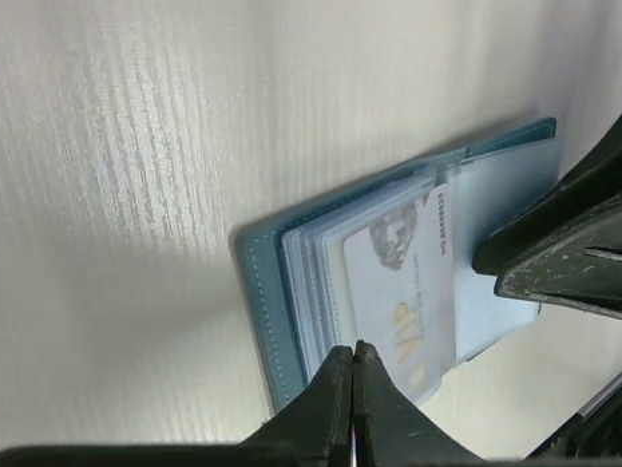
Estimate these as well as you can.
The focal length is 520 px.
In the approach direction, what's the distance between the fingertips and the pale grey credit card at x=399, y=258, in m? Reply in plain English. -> That'd be 0.05 m.
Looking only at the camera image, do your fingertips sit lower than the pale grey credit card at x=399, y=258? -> Yes.
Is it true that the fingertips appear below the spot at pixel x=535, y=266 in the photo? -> Yes.
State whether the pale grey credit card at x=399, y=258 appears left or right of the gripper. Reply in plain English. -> Right for the pale grey credit card at x=399, y=258.
